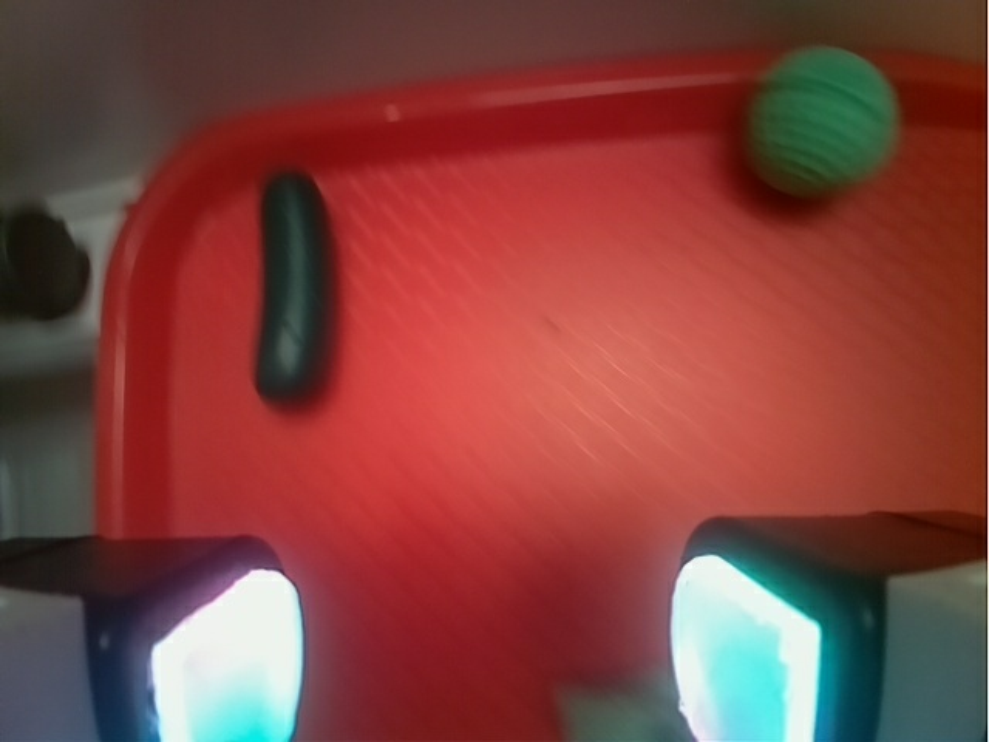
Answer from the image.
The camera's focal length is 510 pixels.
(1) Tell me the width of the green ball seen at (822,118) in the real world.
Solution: approx. 4.2 centimeters
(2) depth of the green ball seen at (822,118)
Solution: approx. 12.9 centimeters
